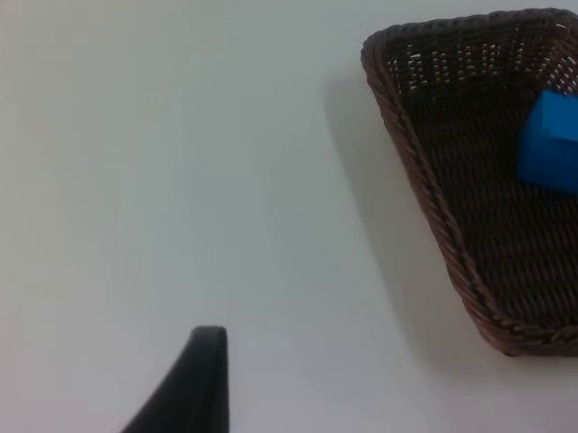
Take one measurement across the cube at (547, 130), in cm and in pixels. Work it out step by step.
Real size ≈ 7.2 cm
Edge pixels: (547, 90), (547, 188)
Apparent size = 188 - 90 = 98 px
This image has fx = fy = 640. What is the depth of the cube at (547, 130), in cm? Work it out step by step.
Distance = focal length × real size / apparent size = 640 × 7.2 / 98 = 47.0 cm
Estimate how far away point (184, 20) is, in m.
0.67
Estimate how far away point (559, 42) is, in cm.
54.2
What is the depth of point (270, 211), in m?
0.50
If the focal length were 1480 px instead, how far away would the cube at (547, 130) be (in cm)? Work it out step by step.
Distance = focal length × real size / apparent size = 1480 × 7.2 / 98 = 108.7 cm
